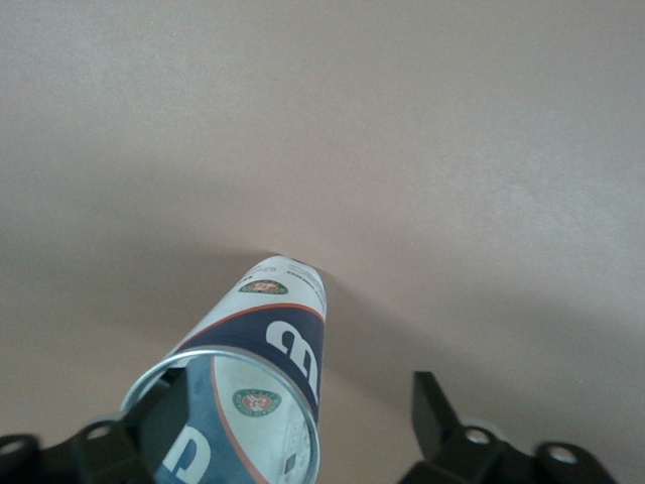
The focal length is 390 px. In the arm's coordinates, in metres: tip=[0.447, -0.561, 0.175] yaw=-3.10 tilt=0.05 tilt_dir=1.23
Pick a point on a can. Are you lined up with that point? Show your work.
Can: pixel (252, 357)
Going straight down, the gripper lands at: (301, 394)
Error right in the picture ≈ -0.016 m
Error up in the picture ≈ 0.024 m
Picture right, in the arm's axes = (cos(yaw), sin(yaw)) = (cos(-3.10), sin(-3.10)) = (-0.999, -0.042)
Picture up, in the arm's axes = (-sin(yaw), cos(yaw)) = (0.042, -0.999)
Move = error right · picture right + error up · picture up = -0.016 · (-0.999, -0.042) + 0.024 · (0.042, -0.999) = (0.017, -0.023) m
Goal = tip + move = (0.447, -0.561) + (0.017, -0.023) = (0.464, -0.584) m
Distance to move = √(0.017² + (-0.023)²) = 0.029 m
Lined up (within 0.02 m)? 0.029 ≥ 0.02, so no
